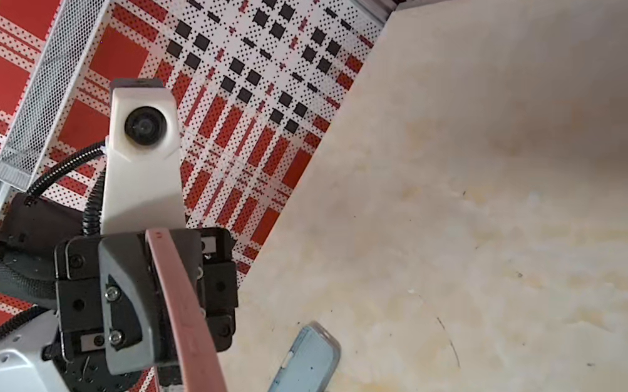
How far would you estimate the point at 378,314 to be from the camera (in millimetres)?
463

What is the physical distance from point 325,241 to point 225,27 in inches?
14.07

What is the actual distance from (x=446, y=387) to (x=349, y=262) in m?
0.190

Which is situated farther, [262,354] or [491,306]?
[262,354]

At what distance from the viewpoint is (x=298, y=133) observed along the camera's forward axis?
77.4cm

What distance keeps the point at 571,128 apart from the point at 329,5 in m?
0.459

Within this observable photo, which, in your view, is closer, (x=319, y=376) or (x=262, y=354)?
(x=319, y=376)

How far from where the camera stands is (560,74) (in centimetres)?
43.5

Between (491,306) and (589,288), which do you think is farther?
(491,306)

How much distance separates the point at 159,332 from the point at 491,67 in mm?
453

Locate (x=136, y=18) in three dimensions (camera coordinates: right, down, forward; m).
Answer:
(-0.271, -0.254, 0.609)

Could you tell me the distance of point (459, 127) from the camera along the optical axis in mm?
499

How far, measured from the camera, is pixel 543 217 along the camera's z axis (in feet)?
1.256

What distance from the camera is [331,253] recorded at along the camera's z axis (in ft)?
1.866

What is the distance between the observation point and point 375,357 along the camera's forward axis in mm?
438

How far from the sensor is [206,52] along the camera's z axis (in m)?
0.669

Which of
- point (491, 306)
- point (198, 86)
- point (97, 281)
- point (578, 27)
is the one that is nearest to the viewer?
point (97, 281)

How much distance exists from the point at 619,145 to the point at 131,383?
0.398 metres

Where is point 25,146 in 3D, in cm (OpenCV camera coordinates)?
(-41.8, -7.0, 54.0)

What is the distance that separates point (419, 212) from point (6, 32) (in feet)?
1.954

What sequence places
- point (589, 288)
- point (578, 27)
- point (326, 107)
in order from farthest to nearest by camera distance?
point (326, 107)
point (578, 27)
point (589, 288)

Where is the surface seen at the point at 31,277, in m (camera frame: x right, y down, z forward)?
(-0.196, 0.053, 0.255)

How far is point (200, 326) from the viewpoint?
11.1cm
